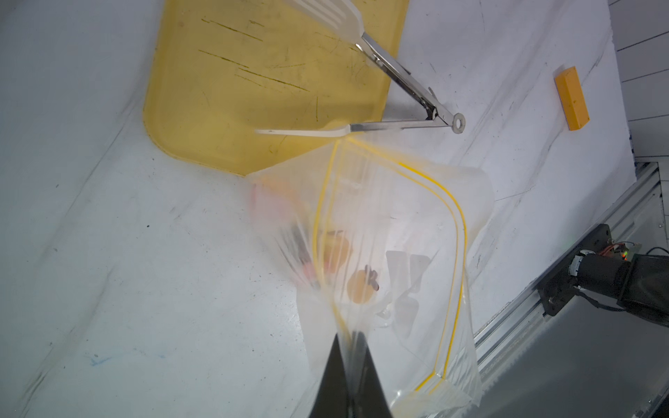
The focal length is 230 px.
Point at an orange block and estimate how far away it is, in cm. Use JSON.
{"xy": [572, 97], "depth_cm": 36.9}
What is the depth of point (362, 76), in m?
0.27
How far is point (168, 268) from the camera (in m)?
0.23
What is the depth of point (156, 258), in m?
0.22
